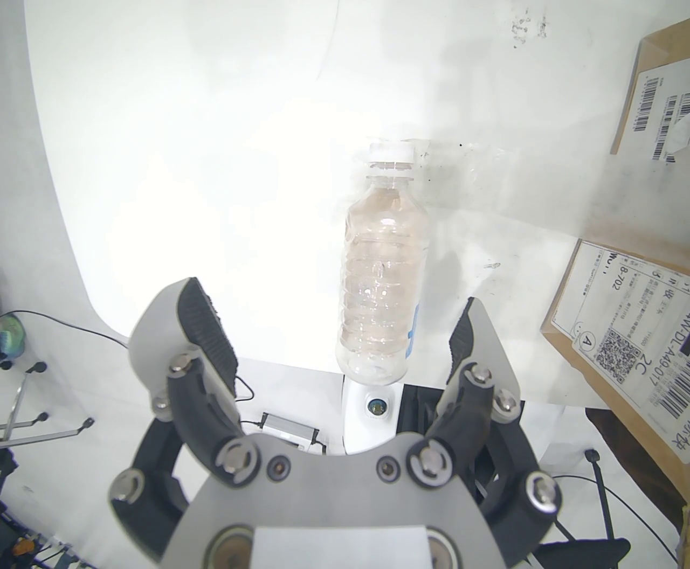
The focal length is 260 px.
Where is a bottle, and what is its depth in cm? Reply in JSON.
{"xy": [386, 226], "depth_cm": 16.9}
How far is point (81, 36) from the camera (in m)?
0.177
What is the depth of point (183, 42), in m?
0.176
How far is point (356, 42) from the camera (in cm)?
16.6
